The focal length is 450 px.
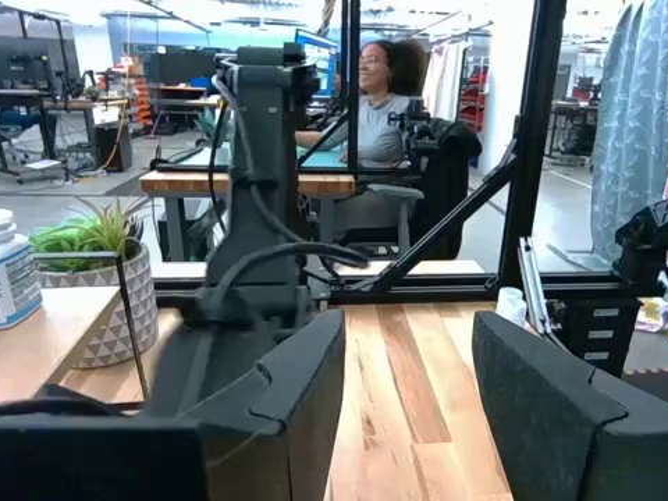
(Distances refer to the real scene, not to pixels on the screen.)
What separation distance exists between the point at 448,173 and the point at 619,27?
1940mm

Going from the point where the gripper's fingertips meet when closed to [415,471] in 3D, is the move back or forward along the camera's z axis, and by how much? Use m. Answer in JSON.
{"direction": "forward", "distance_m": 0.308}

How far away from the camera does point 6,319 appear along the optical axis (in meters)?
0.36

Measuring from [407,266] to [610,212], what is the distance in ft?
8.02

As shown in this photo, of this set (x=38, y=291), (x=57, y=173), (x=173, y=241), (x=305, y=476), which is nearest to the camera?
(x=305, y=476)

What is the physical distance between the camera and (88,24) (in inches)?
189.02

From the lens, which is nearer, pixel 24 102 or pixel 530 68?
pixel 530 68

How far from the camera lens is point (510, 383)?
0.263 feet

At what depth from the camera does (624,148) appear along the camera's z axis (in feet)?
8.05

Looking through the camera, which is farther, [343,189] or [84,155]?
[84,155]

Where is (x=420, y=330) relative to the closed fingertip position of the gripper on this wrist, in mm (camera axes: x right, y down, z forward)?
(108, 97, 542)

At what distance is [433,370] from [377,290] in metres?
0.20

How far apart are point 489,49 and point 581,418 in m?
5.06

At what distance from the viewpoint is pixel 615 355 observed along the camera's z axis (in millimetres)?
764

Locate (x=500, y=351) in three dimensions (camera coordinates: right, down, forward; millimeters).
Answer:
(32, 20, 85)

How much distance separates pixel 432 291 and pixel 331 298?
165 mm

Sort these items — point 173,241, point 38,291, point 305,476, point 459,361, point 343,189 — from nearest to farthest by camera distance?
point 305,476 → point 38,291 → point 459,361 → point 343,189 → point 173,241

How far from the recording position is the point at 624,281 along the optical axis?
0.75 m

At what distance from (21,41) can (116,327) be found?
5.57 m

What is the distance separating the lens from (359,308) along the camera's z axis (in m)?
0.72

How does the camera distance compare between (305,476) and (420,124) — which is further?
(420,124)

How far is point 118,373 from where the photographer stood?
0.56m

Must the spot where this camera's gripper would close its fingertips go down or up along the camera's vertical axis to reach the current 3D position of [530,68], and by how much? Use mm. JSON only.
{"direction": "up", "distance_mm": 278}

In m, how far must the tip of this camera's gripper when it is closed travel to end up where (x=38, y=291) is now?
0.36

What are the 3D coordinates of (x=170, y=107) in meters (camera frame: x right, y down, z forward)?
(-1.745, -1.538, 5.031)

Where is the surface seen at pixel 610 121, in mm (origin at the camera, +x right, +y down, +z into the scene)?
(1695, -792, 2605)

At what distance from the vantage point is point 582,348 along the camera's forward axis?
29.81 inches
